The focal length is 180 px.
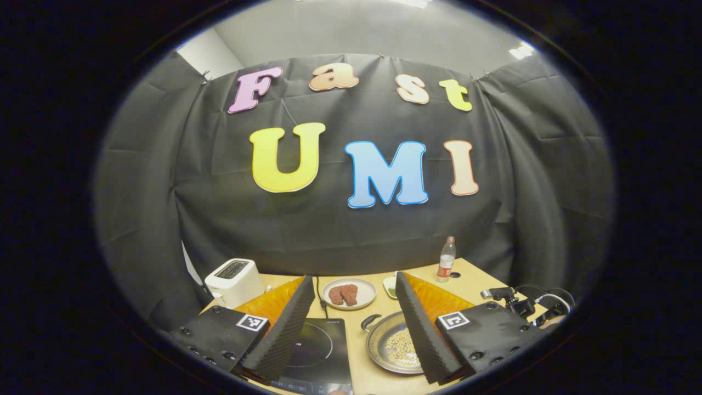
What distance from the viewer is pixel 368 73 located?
0.750 metres

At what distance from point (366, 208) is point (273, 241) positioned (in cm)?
44.3

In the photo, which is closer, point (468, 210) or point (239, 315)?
point (239, 315)

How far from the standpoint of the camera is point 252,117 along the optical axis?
676 mm

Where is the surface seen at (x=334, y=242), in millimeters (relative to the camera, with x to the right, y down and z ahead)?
(-72, 205, 734)

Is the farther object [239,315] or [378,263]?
[378,263]

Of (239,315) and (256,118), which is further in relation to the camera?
(256,118)

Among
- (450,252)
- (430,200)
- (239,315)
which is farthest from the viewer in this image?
(430,200)

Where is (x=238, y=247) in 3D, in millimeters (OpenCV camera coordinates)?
(-543, 256, 692)

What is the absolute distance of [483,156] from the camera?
790 mm

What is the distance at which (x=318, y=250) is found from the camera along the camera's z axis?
733 mm

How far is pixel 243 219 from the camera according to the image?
2.233 ft

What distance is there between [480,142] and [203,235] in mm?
1670

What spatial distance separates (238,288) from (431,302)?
558 mm

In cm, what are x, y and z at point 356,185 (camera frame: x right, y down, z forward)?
(2.2, -7.2, 72.5)

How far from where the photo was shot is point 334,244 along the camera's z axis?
0.735 meters

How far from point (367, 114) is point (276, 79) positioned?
0.598 m

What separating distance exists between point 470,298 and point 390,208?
21.92 inches

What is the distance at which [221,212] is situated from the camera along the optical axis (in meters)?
0.660

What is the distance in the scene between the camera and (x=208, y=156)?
62.9 cm

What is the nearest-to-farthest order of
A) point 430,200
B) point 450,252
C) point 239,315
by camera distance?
point 239,315, point 450,252, point 430,200

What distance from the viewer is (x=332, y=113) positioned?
2.372 feet

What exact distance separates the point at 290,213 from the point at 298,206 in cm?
4.9
